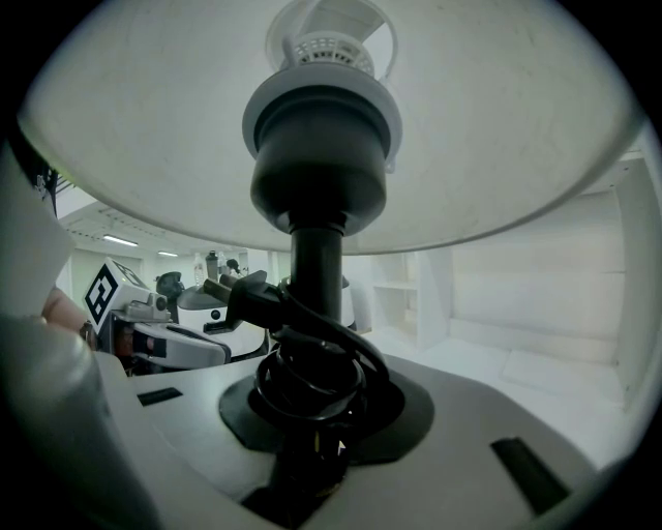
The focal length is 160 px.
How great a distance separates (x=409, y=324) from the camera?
757 millimetres

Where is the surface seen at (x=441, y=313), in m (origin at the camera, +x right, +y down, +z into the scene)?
(0.450, 0.195, 0.555)

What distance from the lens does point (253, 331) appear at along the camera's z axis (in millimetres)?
835

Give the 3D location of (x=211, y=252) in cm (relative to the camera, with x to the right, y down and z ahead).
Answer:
(-81.3, -9.3, 90.5)

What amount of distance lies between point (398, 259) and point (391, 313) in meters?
0.30

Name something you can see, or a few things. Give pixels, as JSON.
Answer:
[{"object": "smooth white tapered shade", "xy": [497, 124]}]

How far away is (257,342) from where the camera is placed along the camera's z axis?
0.84 meters

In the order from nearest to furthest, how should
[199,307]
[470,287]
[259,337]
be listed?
[470,287]
[199,307]
[259,337]

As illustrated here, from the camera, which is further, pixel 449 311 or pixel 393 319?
pixel 393 319

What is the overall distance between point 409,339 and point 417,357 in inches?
5.67

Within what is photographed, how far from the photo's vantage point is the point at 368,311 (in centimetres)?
111.5

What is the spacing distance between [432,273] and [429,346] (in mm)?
287

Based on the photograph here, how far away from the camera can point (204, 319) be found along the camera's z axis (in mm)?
675

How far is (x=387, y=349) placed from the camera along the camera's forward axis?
57.6cm

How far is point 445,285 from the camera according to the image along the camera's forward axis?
0.57 metres

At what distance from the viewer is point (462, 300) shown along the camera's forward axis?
1.815 ft

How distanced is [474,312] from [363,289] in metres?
0.75
